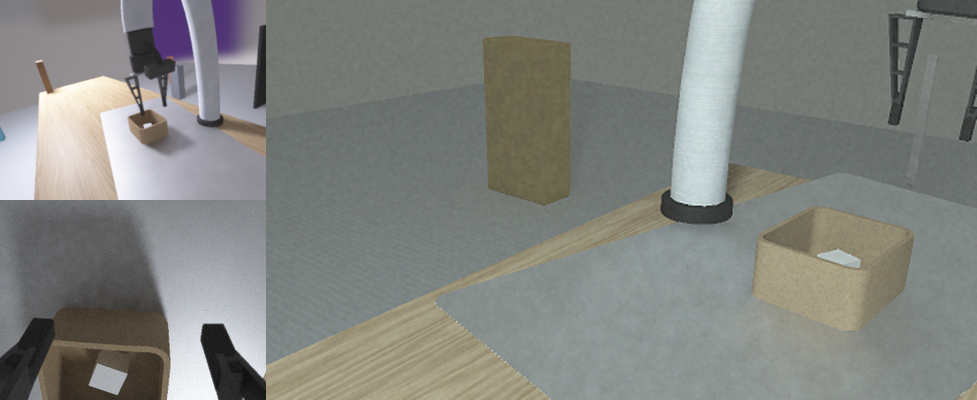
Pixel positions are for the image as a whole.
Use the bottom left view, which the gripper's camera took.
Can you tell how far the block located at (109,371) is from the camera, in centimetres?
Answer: 28 centimetres
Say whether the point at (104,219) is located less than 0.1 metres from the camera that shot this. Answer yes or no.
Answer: No
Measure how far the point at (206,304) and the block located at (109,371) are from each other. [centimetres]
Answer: 10 centimetres
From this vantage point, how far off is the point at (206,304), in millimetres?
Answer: 276 millimetres
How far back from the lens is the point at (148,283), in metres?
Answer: 0.27 metres
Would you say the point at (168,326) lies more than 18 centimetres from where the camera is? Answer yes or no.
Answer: Yes
